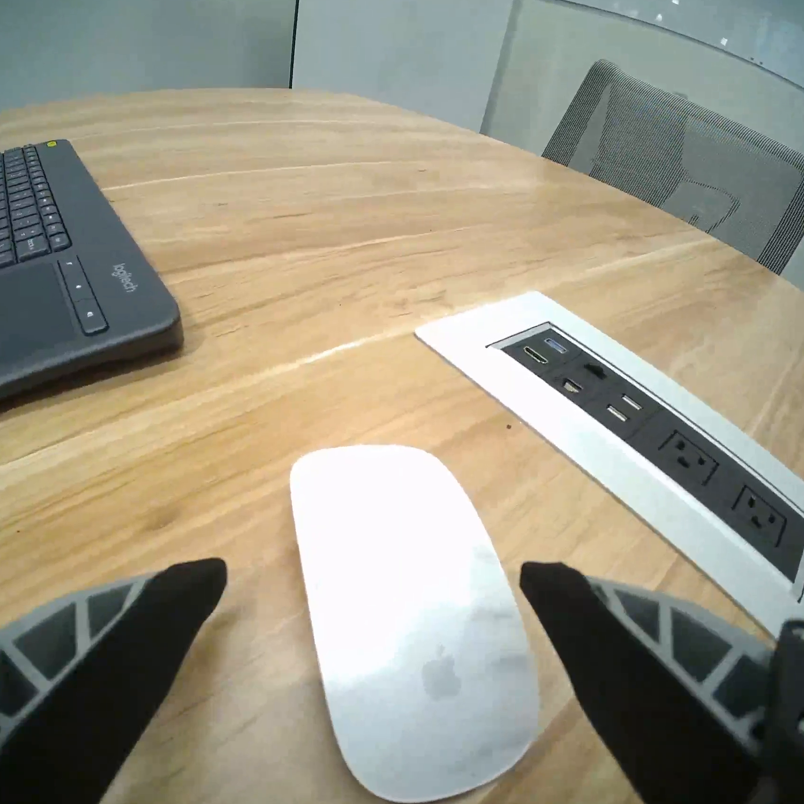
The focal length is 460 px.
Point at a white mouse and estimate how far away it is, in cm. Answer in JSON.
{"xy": [423, 650], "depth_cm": 11.3}
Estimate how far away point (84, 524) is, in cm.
13.8
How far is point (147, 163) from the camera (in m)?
0.381
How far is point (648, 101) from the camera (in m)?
0.645
